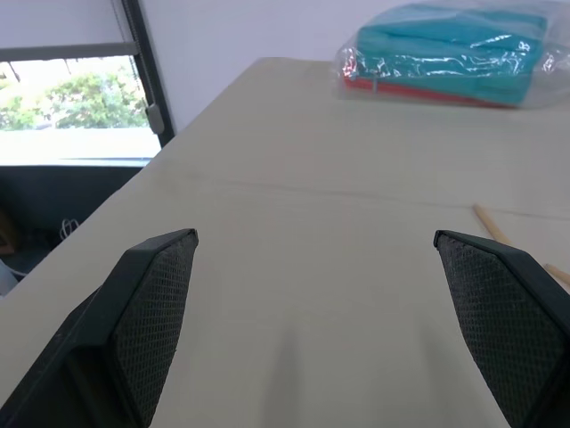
The photo places the surface at (x=332, y=206) at a depth of 0.298 m.
In this image, the depth of the surface at (x=394, y=203) is roughly 0.296 m.
The estimated depth of the surface at (x=378, y=205) from the camera is 0.295 m.
Relative to the camera, the surface at (x=453, y=94) sits at a depth of 0.445 m.
